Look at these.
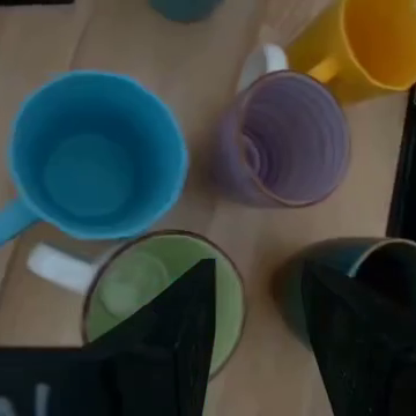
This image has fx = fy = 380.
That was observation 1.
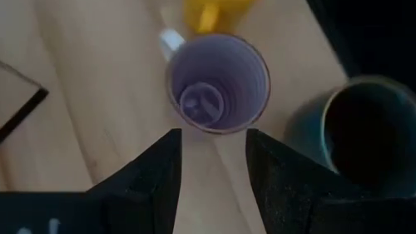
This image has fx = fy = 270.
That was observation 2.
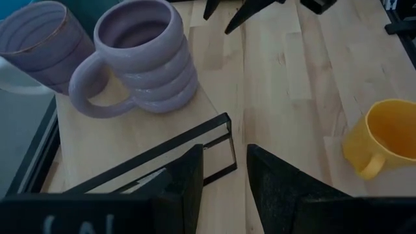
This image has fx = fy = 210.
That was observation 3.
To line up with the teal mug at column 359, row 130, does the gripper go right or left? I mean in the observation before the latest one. right
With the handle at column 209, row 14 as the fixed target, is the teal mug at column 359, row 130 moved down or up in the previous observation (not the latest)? up
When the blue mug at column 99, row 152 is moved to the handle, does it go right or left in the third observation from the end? left
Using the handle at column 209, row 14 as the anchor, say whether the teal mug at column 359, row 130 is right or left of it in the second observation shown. right
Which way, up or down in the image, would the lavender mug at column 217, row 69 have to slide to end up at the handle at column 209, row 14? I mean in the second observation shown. up
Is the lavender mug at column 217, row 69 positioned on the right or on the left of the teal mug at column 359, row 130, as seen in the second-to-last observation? left
